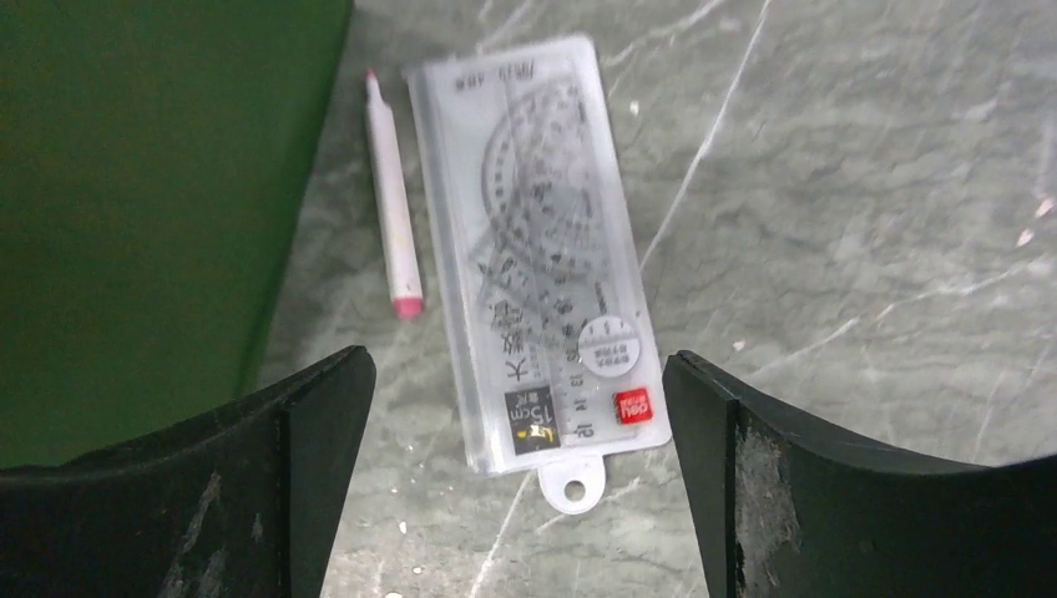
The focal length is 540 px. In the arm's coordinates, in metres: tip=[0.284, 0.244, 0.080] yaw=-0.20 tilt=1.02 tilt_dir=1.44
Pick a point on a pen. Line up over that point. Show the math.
Pen: pixel (398, 243)
Spot straight below the gripper: (544, 368)
Gap right in the image ≈ -0.062 m
Gap up in the image ≈ 0.052 m
Image right, in the arm's axes = (cos(yaw), sin(yaw)) = (cos(-0.20), sin(-0.20)) = (0.980, -0.199)
Image up, in the arm's axes = (-sin(yaw), cos(yaw)) = (0.199, 0.980)
Move = gap right × image right + gap up × image up = -0.062 × (0.980, -0.199) + 0.052 × (0.199, 0.980) = (-0.050, 0.063) m
New position = tip + move = (0.284, 0.244) + (-0.050, 0.063) = (0.234, 0.307) m
Distance to move = √((-0.050)² + 0.063²) = 0.080 m
Lined up before moving (within 0.02 m)? 0.080 ≥ 0.02, so no
